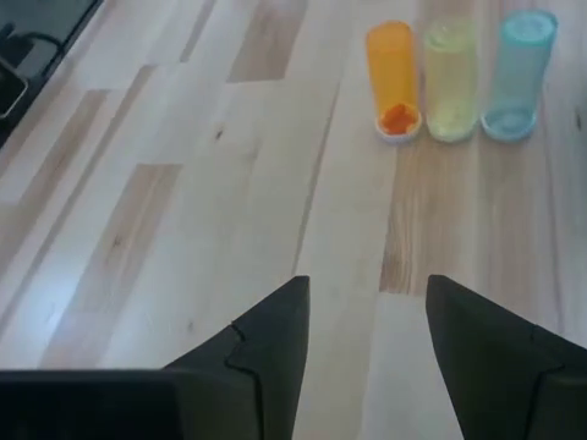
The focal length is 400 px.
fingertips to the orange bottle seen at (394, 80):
126mm
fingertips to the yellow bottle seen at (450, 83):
128mm
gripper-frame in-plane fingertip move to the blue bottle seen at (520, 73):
right 74mm and up 56mm
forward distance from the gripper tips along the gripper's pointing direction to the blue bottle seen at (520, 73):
96mm
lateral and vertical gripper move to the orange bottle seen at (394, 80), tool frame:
right 20mm and up 53mm
